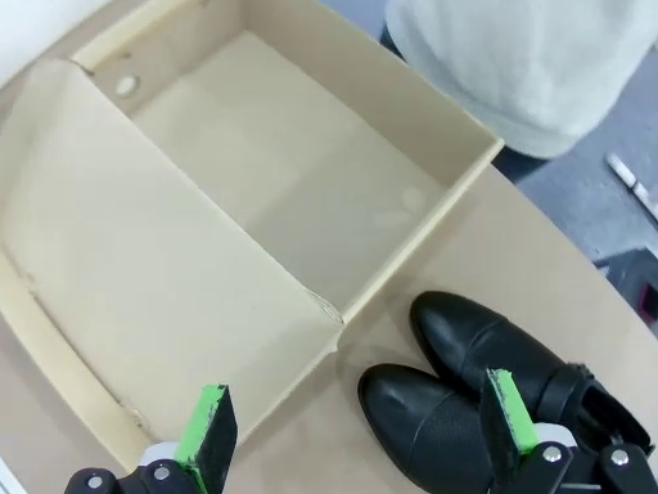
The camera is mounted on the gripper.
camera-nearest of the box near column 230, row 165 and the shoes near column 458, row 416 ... shoes
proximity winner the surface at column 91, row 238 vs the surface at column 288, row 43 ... surface at column 91, row 238
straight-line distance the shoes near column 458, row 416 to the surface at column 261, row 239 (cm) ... 24.4
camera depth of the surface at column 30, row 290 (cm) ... 39.7
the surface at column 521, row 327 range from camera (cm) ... 44.9
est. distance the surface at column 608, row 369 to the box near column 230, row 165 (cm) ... 47.2
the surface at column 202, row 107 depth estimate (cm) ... 48.6
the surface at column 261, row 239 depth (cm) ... 44.9
